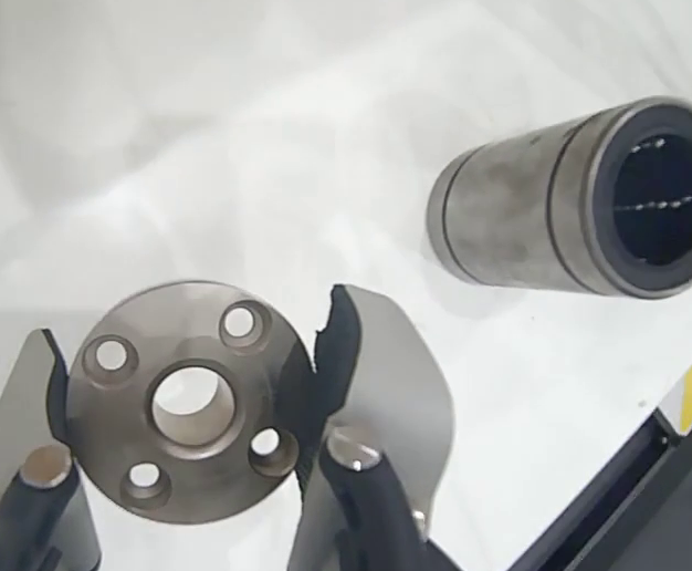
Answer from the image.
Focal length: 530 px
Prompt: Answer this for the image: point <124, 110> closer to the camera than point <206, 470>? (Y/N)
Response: N

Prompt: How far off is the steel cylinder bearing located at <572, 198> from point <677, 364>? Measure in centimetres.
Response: 15.4 centimetres

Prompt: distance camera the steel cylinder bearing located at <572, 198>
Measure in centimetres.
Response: 15.6 centimetres

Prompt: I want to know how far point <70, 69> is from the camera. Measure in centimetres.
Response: 16.2 centimetres

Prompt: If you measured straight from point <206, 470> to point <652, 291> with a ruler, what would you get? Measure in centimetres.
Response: 12.7 centimetres

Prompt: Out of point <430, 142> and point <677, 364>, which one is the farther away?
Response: point <677, 364>

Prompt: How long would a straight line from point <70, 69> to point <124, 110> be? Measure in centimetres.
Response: 2.1 centimetres

